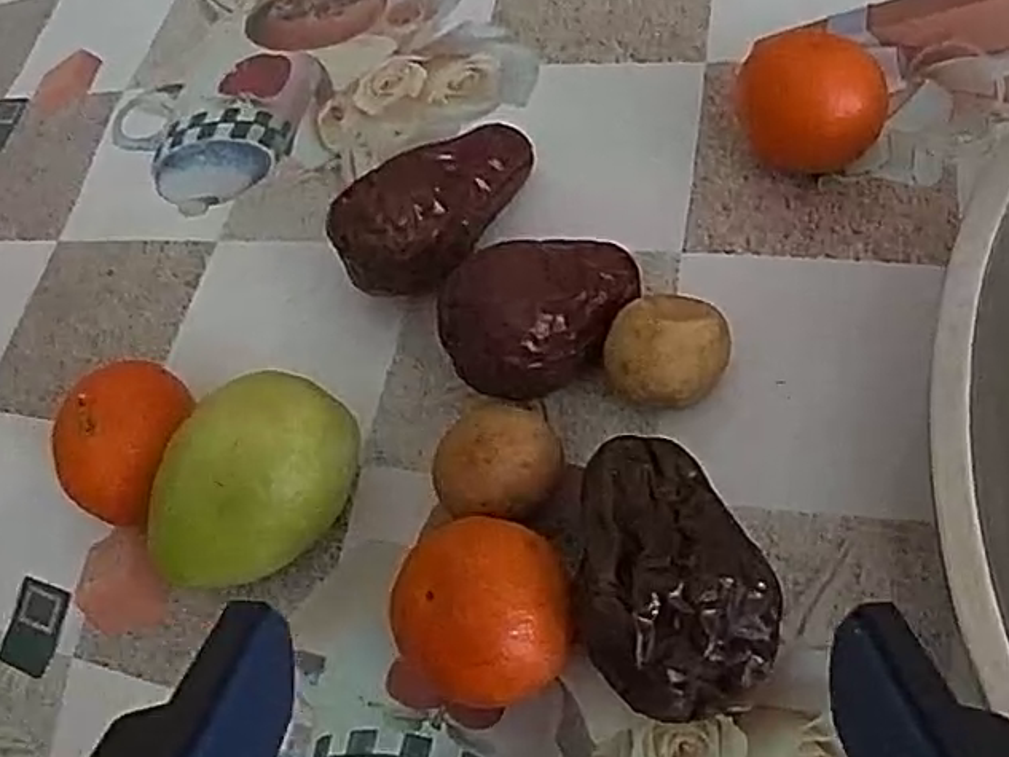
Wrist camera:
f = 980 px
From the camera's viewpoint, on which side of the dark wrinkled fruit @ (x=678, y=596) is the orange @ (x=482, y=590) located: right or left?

left

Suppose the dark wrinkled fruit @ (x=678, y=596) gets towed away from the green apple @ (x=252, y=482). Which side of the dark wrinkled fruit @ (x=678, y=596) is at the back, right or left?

left

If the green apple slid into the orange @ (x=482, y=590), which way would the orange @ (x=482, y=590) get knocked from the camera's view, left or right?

right

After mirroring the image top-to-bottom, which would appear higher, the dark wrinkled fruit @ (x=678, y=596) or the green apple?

the dark wrinkled fruit

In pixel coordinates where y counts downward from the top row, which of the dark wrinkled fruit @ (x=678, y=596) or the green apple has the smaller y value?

the green apple

